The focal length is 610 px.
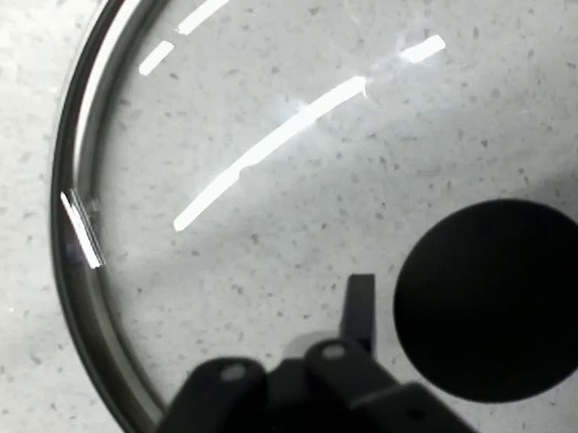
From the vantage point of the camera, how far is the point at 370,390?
0.333 ft

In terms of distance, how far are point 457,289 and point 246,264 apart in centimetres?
9.7

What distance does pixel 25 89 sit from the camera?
0.222m

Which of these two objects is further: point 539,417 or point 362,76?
point 539,417

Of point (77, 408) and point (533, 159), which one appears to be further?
point (77, 408)

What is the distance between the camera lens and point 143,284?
9.23 inches

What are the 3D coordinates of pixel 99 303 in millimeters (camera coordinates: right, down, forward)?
(-67, 32, 236)

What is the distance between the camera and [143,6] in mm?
211

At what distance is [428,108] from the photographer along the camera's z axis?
0.210 meters

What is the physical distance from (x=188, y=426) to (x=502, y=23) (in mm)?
165

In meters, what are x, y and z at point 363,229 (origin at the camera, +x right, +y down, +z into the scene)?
(0.027, 0.005, 0.222)

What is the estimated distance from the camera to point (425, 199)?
21.7 centimetres

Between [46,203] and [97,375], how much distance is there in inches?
2.53

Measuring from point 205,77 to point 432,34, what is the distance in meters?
0.077

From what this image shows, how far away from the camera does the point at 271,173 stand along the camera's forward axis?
220 millimetres

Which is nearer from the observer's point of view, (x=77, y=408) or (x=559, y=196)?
(x=559, y=196)

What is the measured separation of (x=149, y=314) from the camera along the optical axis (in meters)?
0.237

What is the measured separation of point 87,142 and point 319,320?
102mm

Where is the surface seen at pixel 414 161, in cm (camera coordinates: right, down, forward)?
(4.4, -1.9, 21.4)

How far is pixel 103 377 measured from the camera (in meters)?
0.237

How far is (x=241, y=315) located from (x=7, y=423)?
10.0 centimetres
